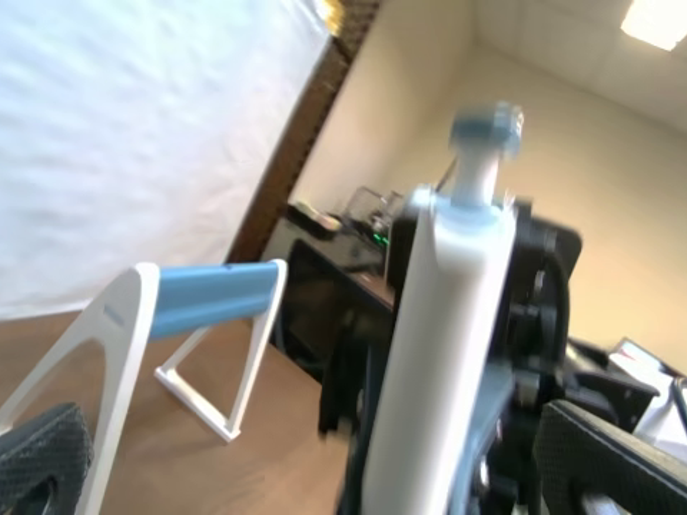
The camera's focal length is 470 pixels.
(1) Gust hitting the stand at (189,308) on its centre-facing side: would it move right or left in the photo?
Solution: left
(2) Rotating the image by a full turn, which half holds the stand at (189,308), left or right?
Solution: left
